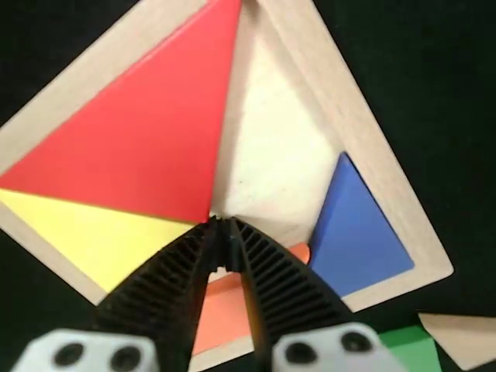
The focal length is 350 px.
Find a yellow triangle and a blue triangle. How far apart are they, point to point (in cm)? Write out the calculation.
Yellow triangle: at (94, 233), depth ≈ 13.5 cm
Blue triangle: at (356, 233), depth ≈ 12.5 cm
Gap across the image ≈ 9.8 cm
Depth gap = 13.5 - 12.5 = 1.0 cm
Straight-line distance = √(gap across the image² + depth gap²) = √(9.8² + 1.0²) = 9.9 cm
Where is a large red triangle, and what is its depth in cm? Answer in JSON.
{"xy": [148, 132], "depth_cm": 11.3}
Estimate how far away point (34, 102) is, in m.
0.11
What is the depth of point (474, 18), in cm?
9.1
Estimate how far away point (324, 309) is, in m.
0.09
